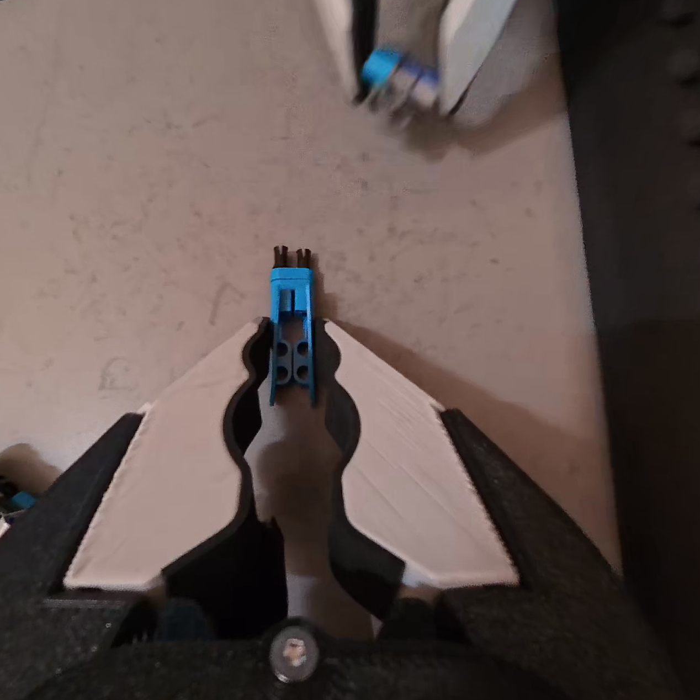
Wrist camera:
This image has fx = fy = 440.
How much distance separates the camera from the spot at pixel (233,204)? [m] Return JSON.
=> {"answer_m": 0.167}
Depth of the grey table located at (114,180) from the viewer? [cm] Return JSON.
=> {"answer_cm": 16.9}
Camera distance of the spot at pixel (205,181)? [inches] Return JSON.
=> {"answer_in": 6.7}
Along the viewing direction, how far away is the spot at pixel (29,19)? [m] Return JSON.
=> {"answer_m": 0.185}
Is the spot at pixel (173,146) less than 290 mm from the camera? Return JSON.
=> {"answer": true}
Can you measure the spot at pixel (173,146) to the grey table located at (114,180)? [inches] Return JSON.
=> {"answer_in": 1.1}
